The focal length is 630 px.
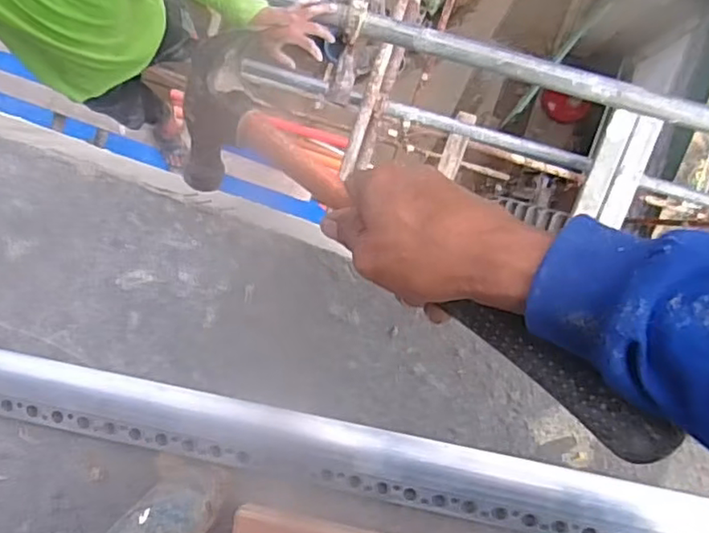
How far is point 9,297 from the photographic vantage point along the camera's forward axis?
0.460 m

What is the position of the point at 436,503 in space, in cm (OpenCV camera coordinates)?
(5.6, 16.3, 43.2)

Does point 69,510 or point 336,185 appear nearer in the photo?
point 336,185

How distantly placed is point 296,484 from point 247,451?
4.1 centimetres

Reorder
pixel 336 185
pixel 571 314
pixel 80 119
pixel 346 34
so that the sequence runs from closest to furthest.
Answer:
pixel 571 314, pixel 336 185, pixel 346 34, pixel 80 119

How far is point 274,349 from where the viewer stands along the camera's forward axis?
436 mm

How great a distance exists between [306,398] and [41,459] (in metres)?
0.208

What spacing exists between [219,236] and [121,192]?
0.252 feet

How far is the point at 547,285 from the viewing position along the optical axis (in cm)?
24.9

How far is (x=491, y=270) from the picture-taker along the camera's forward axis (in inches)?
10.37

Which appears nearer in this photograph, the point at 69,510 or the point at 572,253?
the point at 572,253

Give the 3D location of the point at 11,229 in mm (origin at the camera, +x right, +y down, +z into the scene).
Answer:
(-251, -27, 453)

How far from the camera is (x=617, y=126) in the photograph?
1.917 metres

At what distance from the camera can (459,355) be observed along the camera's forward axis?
1.398 ft

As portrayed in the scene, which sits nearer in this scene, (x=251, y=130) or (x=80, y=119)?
(x=251, y=130)

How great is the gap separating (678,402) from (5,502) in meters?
0.476

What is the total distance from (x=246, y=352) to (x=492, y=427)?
0.177 metres

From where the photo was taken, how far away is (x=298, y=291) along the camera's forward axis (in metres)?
0.430

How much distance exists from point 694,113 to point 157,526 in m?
1.160

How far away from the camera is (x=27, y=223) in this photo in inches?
17.76

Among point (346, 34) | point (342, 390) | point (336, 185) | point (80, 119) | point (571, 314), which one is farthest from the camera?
point (80, 119)

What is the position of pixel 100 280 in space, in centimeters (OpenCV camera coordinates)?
(-18.4, 1.0, 45.0)

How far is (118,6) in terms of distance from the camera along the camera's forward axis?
123.4 centimetres
